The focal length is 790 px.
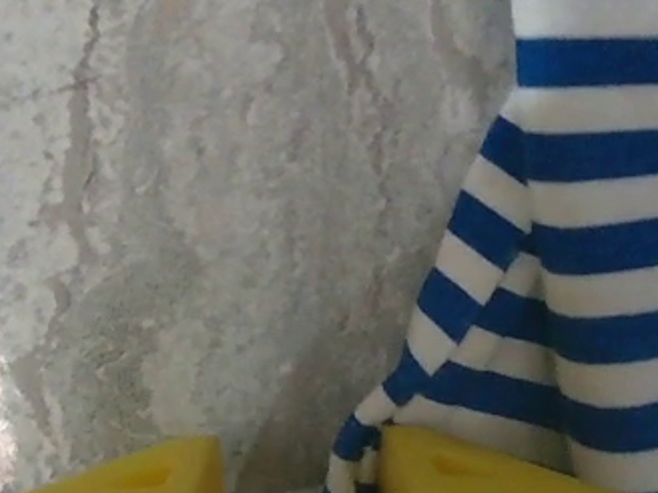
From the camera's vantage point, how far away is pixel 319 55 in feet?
0.292

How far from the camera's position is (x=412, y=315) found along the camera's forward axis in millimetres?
96

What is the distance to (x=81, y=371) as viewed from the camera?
9.5 cm

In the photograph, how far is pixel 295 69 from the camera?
0.089m

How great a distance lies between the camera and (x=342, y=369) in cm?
9.7

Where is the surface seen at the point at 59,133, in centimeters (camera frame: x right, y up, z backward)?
(-3.1, 1.3, -8.9)

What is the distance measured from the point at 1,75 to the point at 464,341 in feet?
0.201

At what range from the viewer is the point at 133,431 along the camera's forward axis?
97 mm

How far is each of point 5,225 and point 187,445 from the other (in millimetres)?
33

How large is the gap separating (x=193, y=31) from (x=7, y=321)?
0.041 metres

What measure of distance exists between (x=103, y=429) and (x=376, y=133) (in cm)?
4.9

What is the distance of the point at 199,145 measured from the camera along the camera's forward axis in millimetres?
90

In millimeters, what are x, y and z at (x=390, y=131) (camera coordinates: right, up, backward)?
(7, 14, -91)

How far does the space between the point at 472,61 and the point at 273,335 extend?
40 millimetres

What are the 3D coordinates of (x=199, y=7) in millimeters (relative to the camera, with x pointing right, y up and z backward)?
(-15, 27, -87)

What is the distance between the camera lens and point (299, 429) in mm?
98

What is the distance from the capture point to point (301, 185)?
0.301 ft

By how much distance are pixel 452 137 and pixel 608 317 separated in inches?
1.03
